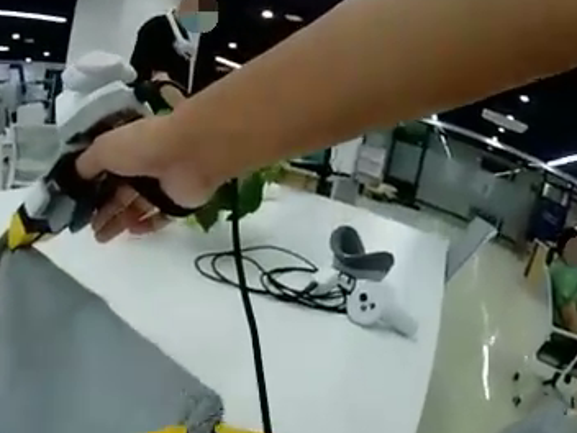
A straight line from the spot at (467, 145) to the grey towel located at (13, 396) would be 6972 mm long.
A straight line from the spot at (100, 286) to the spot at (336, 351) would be 370 mm long.
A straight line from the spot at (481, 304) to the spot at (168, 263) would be 3749 mm long.
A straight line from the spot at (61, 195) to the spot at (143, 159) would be 90 mm long.
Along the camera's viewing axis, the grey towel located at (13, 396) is 189 mm out.
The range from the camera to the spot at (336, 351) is 470 mm.
